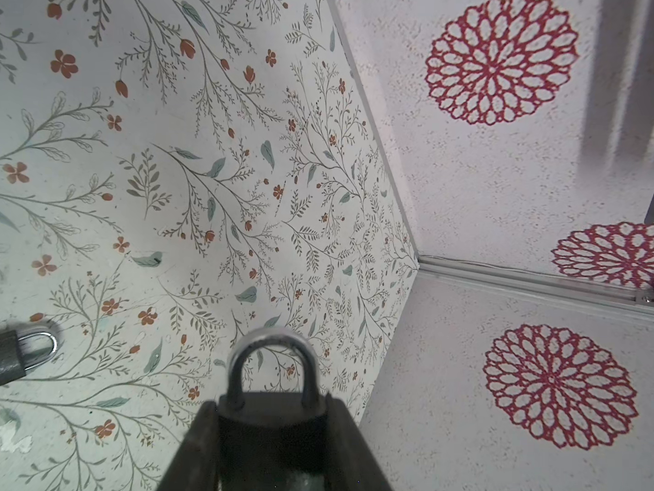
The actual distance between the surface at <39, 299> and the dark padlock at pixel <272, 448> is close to 226mm.
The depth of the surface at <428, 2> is 432mm.
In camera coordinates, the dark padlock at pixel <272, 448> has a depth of 80mm.
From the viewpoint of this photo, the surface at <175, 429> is 302mm away.
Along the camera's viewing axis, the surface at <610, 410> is 603mm out.
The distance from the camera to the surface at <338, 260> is 514mm.
